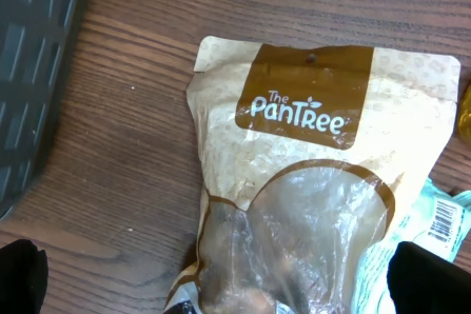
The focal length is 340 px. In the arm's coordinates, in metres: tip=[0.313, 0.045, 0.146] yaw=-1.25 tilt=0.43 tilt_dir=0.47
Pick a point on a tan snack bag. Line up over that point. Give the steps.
Tan snack bag: at (325, 119)
Going straight down, the gripper lands at: (216, 190)
Gap right in the image ≈ 0.061 m
Gap up in the image ≈ 0.043 m
Image right, in the arm's axes = (cos(yaw), sin(yaw)) = (cos(-1.25), sin(-1.25)) = (0.315, -0.949)
Image up, in the arm's axes = (-sin(yaw), cos(yaw)) = (0.949, 0.315)
Move = gap right * image right + gap up * image up = 0.061 * (0.315, -0.949) + 0.043 * (0.949, 0.315) = (0.060, -0.044) m
New position = tip + move = (0.313, 0.045) + (0.060, -0.044) = (0.373, 0.001) m
Distance to move = sqrt(0.060^2 + (-0.044)^2) = 0.074 m
Lined up before the move (within 0.02 m)? 0.074 >= 0.02, so no
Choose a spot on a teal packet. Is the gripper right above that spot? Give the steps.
Teal packet: at (437, 222)
Going straight down, the gripper lands at: (216, 190)
Gap right in the image ≈ 0.141 m
Gap up in the image ≈ -0.020 m
Image right, in the arm's axes = (cos(yaw), sin(yaw)) = (cos(-1.25), sin(-1.25)) = (0.315, -0.949)
Image up, in the arm's axes = (-sin(yaw), cos(yaw)) = (0.949, 0.315)
Move = gap right * image right + gap up * image up = 0.141 * (0.315, -0.949) + (-0.020) * (0.949, 0.315) = (0.025, -0.140) m
New position = tip + move = (0.313, 0.045) + (0.025, -0.140) = (0.338, -0.095) m
Distance to move = sqrt(0.025^2 + (-0.140)^2) = 0.142 m
Lined up (within 0.02 m)? 0.142 >= 0.02, so no
